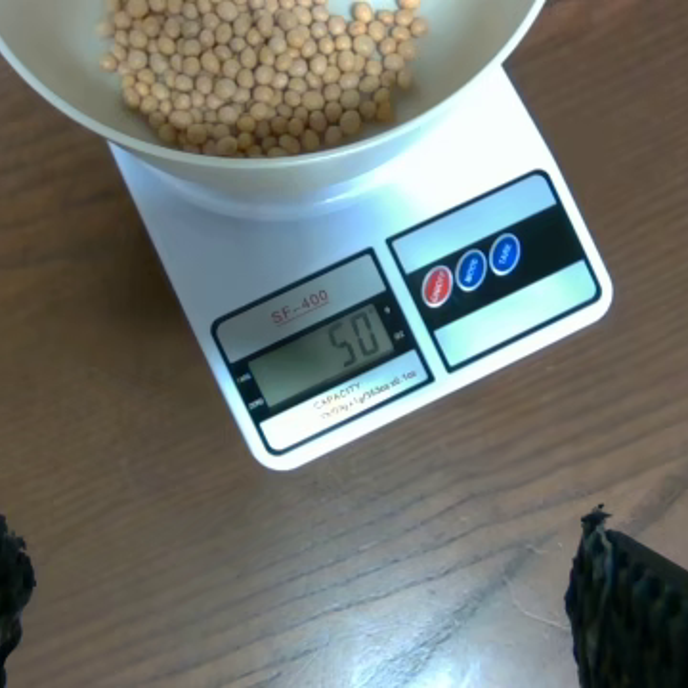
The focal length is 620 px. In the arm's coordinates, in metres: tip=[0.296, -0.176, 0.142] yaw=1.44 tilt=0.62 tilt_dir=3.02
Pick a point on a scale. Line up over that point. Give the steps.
Scale: pixel (371, 293)
Going straight down, the gripper lands at: (301, 494)
Error right in the picture: about 0.025 m
Error up in the picture: about 0.075 m
Picture right, in the arm's axes = (cos(yaw), sin(yaw)) = (cos(1.44), sin(1.44)) = (0.130, 0.991)
Picture up, in the arm's axes = (-sin(yaw), cos(yaw)) = (-0.991, 0.130)
Move = error right * picture right + error up * picture up = 0.025 * (0.130, 0.991) + 0.075 * (-0.991, 0.130) = (-0.071, 0.035) m
New position = tip + move = (0.296, -0.176) + (-0.071, 0.035) = (0.225, -0.141) m
Distance to move = sqrt((-0.071)^2 + 0.035^2) = 0.079 m
Lined up already (within 0.02 m)? 0.079 >= 0.02, so no
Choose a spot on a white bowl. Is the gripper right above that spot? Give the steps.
White bowl: pixel (41, 29)
Going straight down, the gripper lands at: (301, 494)
Error right in the picture: about -0.082 m
Error up in the picture: about 0.145 m
Picture right, in the arm's axes = (cos(yaw), sin(yaw)) = (cos(1.44), sin(1.44)) = (0.130, 0.991)
Picture up, in the arm's axes = (-sin(yaw), cos(yaw)) = (-0.991, 0.130)
Move = error right * picture right + error up * picture up = -0.082 * (0.130, 0.991) + 0.145 * (-0.991, 0.130) = (-0.154, -0.062) m
New position = tip + move = (0.296, -0.176) + (-0.154, -0.062) = (0.142, -0.238) m
Distance to move = sqrt((-0.154)^2 + (-0.062)^2) = 0.166 m
Lined up (within 0.02 m)? 0.166 >= 0.02, so no
